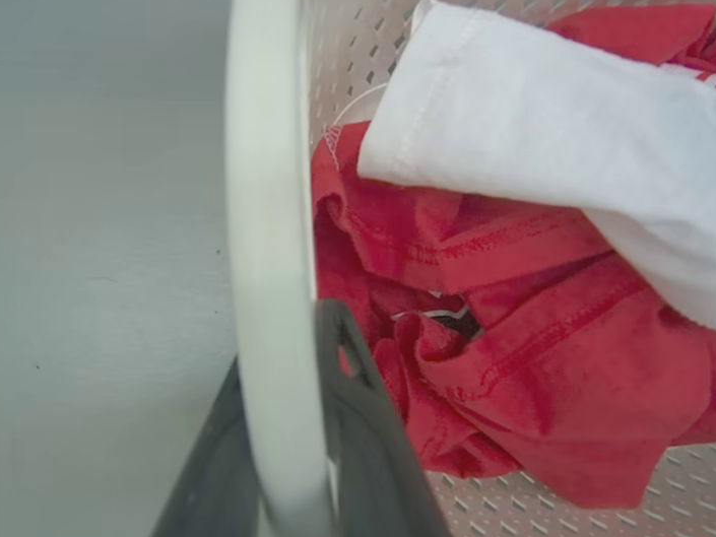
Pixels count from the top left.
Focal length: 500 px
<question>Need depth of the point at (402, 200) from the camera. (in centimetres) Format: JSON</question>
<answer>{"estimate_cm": 16.6}</answer>
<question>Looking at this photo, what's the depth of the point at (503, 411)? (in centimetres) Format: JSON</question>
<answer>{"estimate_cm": 17.4}</answer>
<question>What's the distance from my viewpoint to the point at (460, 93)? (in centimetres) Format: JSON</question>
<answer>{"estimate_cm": 14.3}</answer>
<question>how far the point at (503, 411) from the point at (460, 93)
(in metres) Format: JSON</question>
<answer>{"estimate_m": 0.105}</answer>
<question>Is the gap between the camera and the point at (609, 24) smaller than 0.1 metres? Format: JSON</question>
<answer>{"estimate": false}</answer>
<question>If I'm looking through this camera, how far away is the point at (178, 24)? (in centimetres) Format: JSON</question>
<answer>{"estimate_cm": 23.8}</answer>
